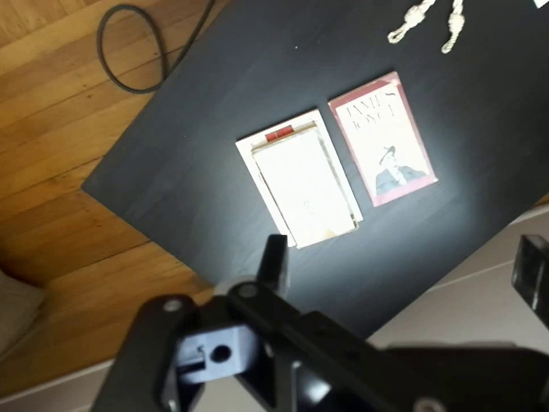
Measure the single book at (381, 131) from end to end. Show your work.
Actual span ≈ 18.4 cm
Edge pixels: (362, 86), (407, 193)
Span in the image = √((407 - 362)² + (193 - 86)²) = 116 px
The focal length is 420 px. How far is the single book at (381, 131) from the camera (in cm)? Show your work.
Depth = focal length × actual span / span in the image = 420 × 18.4 / 116 = 66.6 cm
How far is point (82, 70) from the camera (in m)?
1.07
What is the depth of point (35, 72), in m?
1.07
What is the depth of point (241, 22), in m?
0.57
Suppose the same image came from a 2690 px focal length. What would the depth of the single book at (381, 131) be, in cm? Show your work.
Depth = focal length × actual span / span in the image = 2690 × 18.4 / 116 = 426.7 cm
